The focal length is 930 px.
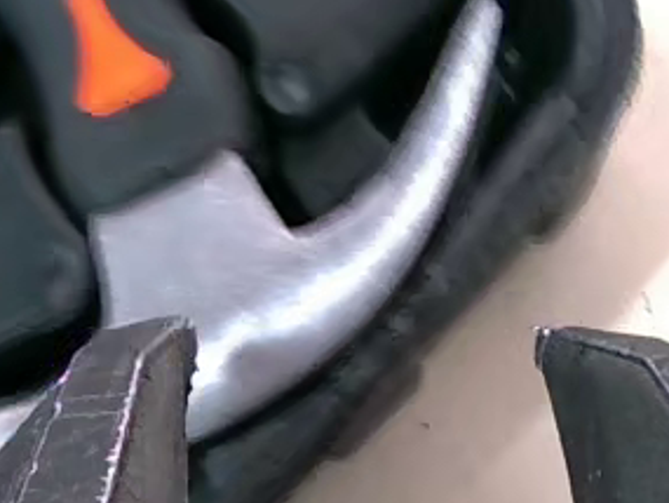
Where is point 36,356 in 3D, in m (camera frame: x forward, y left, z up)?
(0.136, 0.044, -0.015)

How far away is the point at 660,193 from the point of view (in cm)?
14.3

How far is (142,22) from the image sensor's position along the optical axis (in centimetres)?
14.8

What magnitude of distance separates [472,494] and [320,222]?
45 millimetres

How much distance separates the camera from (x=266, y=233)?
0.435 feet

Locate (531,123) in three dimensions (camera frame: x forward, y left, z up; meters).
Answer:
(0.136, -0.028, 0.018)

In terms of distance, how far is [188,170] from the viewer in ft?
0.453

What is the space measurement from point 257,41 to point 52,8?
0.035 meters

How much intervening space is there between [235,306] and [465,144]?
0.040m

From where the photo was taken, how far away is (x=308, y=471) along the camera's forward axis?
0.421ft

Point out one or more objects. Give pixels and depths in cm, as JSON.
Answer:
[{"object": "silver-headed hammer", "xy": [247, 271], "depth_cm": 13.1}]

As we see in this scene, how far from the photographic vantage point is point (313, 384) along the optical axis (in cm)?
12.9

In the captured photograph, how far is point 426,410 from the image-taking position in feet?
0.451

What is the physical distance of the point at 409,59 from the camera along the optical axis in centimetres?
14.7

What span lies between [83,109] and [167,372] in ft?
0.213

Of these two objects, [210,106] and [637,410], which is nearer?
[637,410]

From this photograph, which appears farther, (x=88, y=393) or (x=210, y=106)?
(x=210, y=106)

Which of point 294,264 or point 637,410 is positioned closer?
point 637,410
